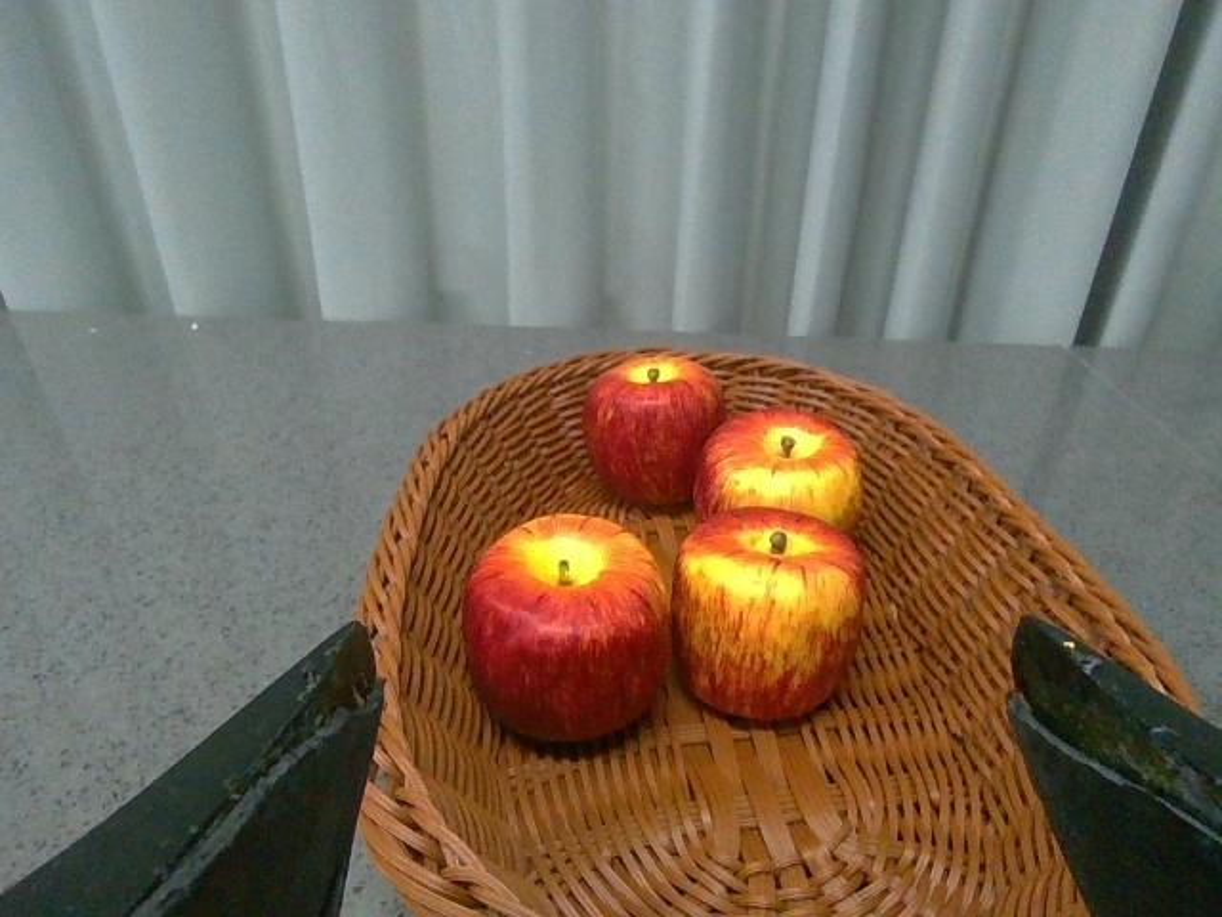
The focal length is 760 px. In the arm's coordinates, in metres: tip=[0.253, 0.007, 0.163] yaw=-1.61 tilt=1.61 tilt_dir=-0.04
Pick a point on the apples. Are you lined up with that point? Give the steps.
Apples: pixel (768, 612)
Where the gripper would land if lowered straight down: below the picture
Gap right in the picture ≈ 0.043 m
Gap up in the picture ≈ 0.112 m
Picture right, in the arm's axes = (cos(yaw), sin(yaw)) = (cos(-1.61), sin(-1.61)) = (-0.039, -0.999)
Picture up, in the arm's axes = (-sin(yaw), cos(yaw)) = (0.999, -0.039)
Move = gap right * picture right + gap up * picture up = 0.043 * (-0.039, -0.999) + 0.112 * (0.999, -0.039) = (0.110, -0.047) m
Goal = tip + move = (0.253, 0.007) + (0.110, -0.047) = (0.363, -0.040) m
Length of the move = sqrt(0.110^2 + (-0.047)^2) = 0.120 m
Lined up (within 0.02 m)? 0.120 >= 0.02, so no
